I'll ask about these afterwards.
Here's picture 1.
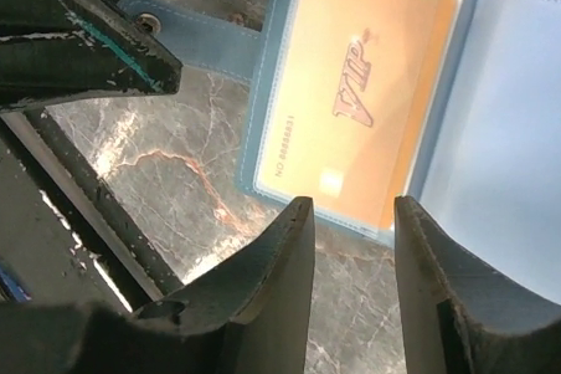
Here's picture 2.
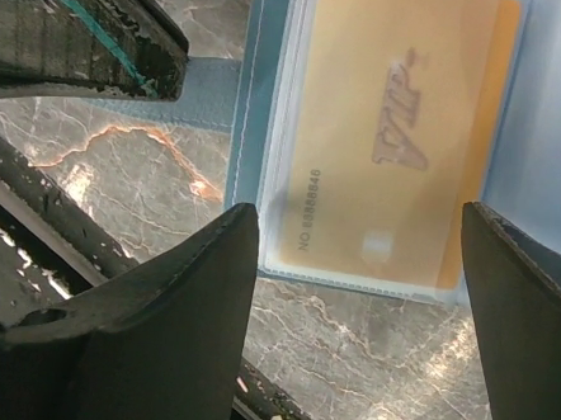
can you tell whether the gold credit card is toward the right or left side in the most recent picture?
Right
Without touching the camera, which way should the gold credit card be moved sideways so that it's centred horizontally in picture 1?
Left
